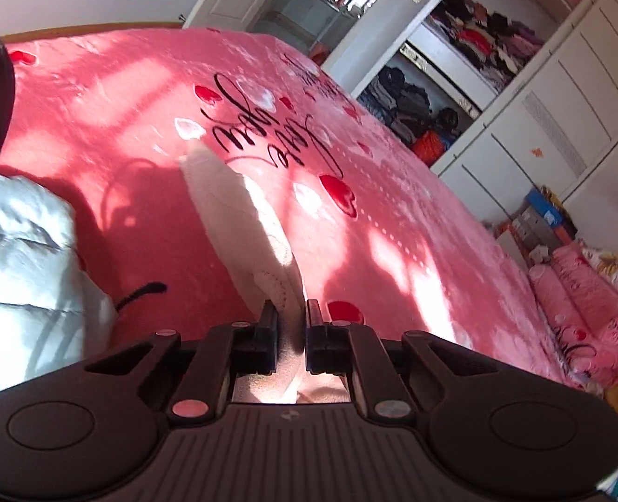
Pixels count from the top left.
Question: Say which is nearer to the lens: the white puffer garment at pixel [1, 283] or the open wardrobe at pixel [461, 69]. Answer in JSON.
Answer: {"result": "white puffer garment"}

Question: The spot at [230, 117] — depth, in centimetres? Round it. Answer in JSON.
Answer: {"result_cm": 45}

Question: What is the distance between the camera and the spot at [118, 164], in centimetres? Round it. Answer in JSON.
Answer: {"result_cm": 27}

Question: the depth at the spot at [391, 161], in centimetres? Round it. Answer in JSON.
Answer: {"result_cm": 86}

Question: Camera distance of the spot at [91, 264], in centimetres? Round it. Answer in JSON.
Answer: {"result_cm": 21}

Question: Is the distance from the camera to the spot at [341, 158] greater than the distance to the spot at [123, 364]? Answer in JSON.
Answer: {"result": true}

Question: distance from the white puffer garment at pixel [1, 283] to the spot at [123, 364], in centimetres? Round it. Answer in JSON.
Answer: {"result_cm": 9}

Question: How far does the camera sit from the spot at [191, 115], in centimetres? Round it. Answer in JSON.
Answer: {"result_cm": 39}

